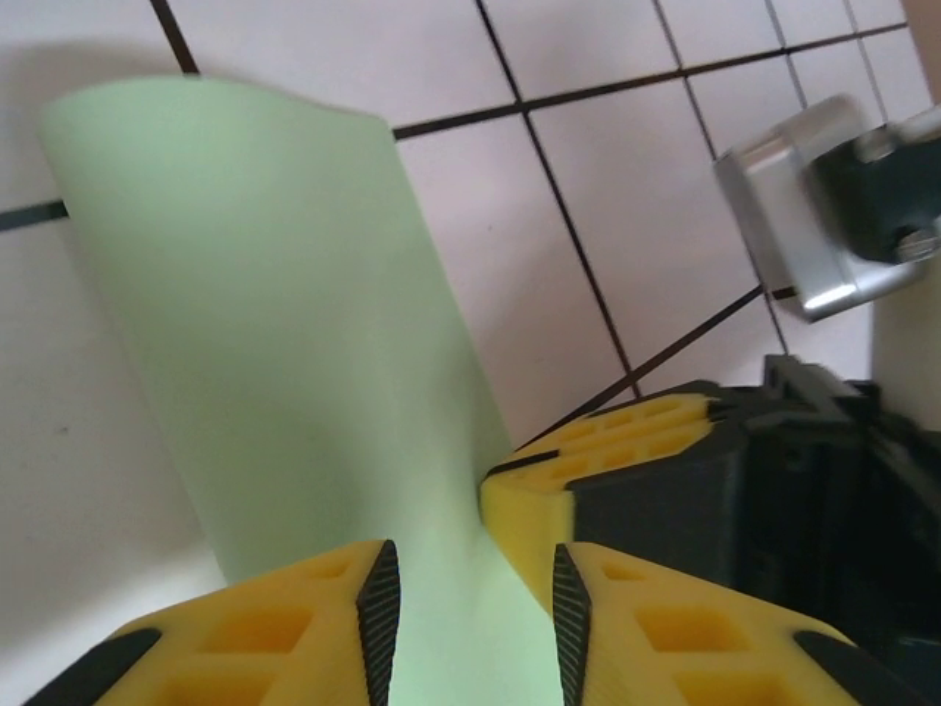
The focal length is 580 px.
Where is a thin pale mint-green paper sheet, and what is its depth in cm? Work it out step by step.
Position in the image: (259, 250)
Edges: (172, 454), (469, 339)
Size in the image = √((469 - 172)² + (454 - 339)²) = 318 px
Real size ≈ 8.2 cm
Distance = focal length · real size / size in the image = 580 · 8.2 / 318 = 15.0 cm
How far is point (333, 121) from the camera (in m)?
0.16
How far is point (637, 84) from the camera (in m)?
0.23
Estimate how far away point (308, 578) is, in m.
0.08
